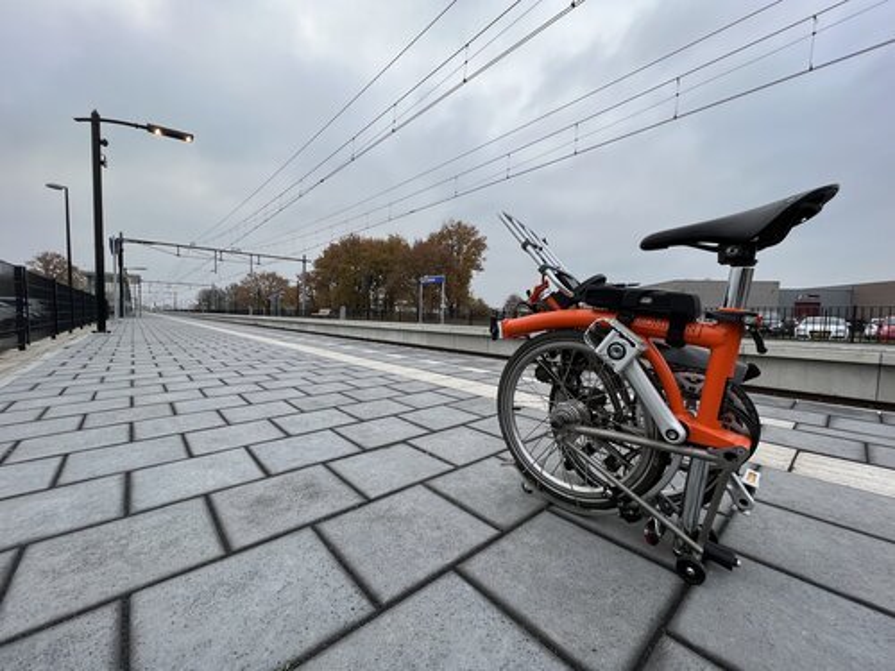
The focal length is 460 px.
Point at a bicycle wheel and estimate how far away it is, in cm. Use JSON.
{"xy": [570, 401], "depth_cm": 95.8}
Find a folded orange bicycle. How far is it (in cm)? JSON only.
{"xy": [645, 385], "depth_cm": 80.5}
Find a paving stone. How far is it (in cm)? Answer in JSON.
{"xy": [403, 539], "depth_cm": 83.1}
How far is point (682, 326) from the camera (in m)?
0.795
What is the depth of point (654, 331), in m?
0.824
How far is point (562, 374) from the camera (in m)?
0.987
